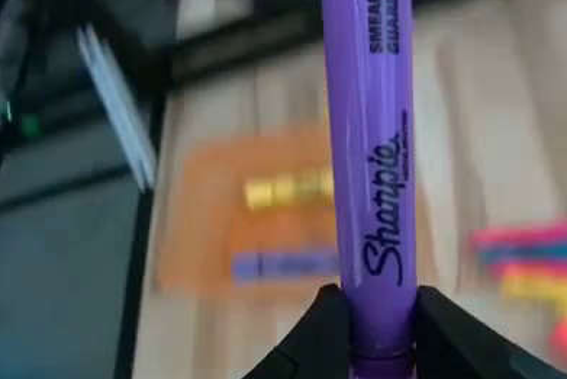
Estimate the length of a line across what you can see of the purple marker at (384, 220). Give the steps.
Real size ≈ 1.5 cm
Edges: (337, 223), (414, 219)
Size in pixels = √((414 − 337)² + (223 − 219)²) = 77 px
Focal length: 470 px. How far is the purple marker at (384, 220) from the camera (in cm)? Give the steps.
Depth = focal length × real size ÷ size in pixels = 470 × 1.5 ÷ 77 = 9.2 cm
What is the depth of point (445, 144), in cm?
39.0
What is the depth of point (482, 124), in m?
0.386
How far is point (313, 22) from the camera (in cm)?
46.1
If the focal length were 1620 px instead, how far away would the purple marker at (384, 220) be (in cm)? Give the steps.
Depth = focal length × real size ÷ size in pixels = 1620 × 1.5 ÷ 77 = 31.6 cm
